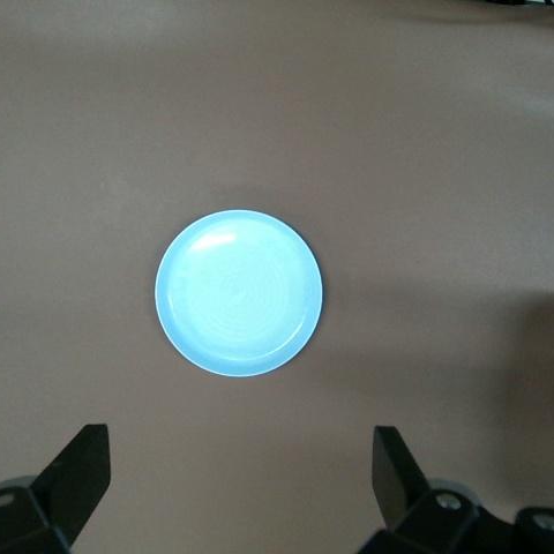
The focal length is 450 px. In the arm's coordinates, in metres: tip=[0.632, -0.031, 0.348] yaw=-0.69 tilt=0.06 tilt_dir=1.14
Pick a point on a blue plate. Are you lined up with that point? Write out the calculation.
Blue plate: at (239, 292)
Going straight down, the gripper lands at: (265, 327)
Offset right in the image ≈ -0.029 m
Offset up in the image ≈ 0.041 m
Image right, in the arm's axes = (cos(yaw), sin(yaw)) = (cos(-0.69), sin(-0.69)) = (0.771, -0.637)
Image up, in the arm's axes = (-sin(yaw), cos(yaw)) = (0.637, 0.771)
Move = offset right × image right + offset up × image up = -0.029 × (0.771, -0.637) + 0.041 × (0.637, 0.771) = (0.004, 0.050) m
New position = tip + move = (0.632, -0.031) + (0.004, 0.050) = (0.636, 0.019) m
Length of the move = √(0.004² + 0.050²) = 0.050 m
Lined up (within 0.02 m)? 0.050 ≥ 0.02, so no
